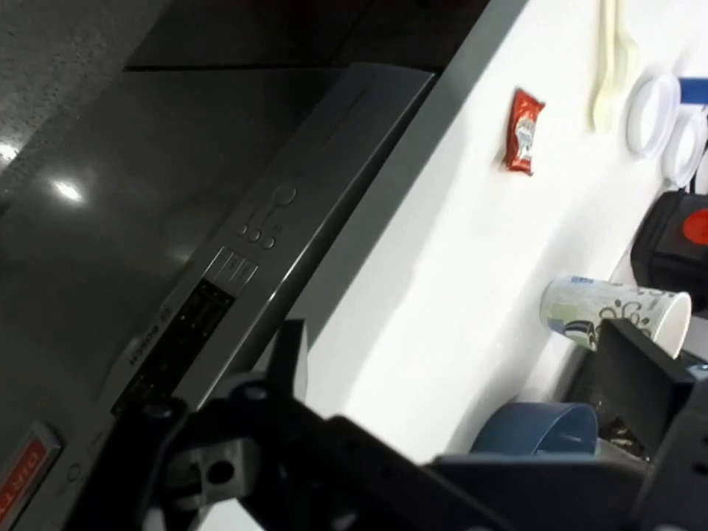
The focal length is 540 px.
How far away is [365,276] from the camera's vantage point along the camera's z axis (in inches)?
14.74

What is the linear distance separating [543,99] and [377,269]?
0.702ft

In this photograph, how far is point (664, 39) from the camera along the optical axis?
1.867ft

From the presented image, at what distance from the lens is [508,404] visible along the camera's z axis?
0.552 meters

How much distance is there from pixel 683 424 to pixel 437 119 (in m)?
0.333

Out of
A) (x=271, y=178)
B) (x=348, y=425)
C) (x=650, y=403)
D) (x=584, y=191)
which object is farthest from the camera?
(x=584, y=191)

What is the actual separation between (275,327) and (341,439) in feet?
0.994

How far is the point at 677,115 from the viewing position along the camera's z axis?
0.621 m

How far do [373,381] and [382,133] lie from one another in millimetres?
190

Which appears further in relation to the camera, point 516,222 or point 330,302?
point 516,222

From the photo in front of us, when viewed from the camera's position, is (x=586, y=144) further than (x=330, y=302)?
Yes

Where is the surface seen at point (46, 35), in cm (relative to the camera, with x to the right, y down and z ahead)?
(-49.8, -37.2, 87.7)

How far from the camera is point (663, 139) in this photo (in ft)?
2.010

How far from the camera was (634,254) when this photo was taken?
2.179ft

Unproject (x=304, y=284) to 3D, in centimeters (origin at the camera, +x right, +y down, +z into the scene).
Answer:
(-3.7, 1.4, 39.8)

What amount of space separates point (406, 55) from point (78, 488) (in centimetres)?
43.1

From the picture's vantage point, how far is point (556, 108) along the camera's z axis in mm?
472

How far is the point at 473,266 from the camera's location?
45.6 centimetres

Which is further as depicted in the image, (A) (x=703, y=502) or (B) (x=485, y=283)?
(B) (x=485, y=283)

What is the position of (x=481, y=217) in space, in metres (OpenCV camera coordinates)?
(0.105, -0.039, 0.445)

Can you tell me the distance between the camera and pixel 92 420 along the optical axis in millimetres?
422

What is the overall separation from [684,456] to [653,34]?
586mm

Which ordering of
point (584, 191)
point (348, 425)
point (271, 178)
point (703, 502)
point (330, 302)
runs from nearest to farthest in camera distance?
point (703, 502), point (348, 425), point (330, 302), point (271, 178), point (584, 191)
